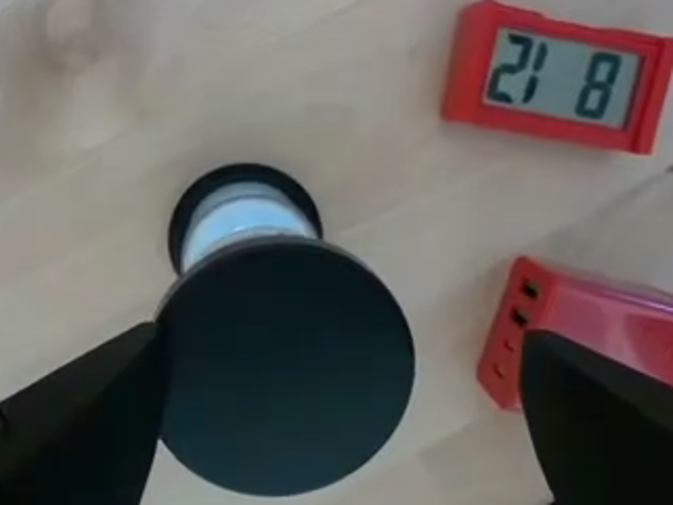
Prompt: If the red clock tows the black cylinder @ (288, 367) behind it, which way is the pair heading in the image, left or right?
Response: right

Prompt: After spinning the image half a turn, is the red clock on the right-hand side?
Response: no

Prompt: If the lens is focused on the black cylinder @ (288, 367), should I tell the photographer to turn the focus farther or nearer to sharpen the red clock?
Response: farther

